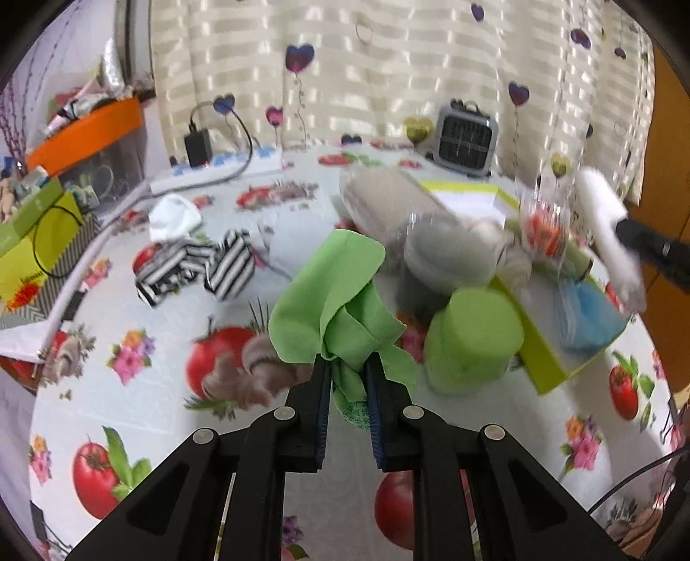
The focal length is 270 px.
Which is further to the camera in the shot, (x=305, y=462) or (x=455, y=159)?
(x=455, y=159)

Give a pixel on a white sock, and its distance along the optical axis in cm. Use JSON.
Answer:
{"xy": [172, 215], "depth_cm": 25.1}

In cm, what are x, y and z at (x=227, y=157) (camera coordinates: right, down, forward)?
(-21.4, -24.9, 40.8)

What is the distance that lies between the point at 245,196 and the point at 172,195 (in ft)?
0.371

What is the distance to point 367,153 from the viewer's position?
19.17 inches

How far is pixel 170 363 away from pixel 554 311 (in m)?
0.358

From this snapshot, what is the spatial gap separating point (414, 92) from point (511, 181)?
0.284 metres

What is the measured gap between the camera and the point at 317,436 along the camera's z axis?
69 millimetres

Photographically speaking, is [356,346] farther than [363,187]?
No

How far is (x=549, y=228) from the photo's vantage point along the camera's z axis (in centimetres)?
19.7

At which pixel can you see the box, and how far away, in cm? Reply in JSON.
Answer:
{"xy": [539, 354], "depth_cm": 15.7}

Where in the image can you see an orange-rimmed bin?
(86, 142)

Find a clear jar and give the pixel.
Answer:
[444, 259]

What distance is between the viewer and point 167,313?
0.662ft

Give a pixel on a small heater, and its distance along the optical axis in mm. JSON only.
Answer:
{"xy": [465, 137], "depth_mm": 390}

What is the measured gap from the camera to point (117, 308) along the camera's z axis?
0.658 ft

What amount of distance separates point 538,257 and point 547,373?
0.106m

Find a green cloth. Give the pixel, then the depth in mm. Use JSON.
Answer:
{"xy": [332, 293], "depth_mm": 111}

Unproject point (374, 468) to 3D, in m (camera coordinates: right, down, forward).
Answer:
(0.017, 0.103, 0.131)

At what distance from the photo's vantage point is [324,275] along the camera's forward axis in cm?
11.6

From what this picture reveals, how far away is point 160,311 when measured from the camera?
0.202 m

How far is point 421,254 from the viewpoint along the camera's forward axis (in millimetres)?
169
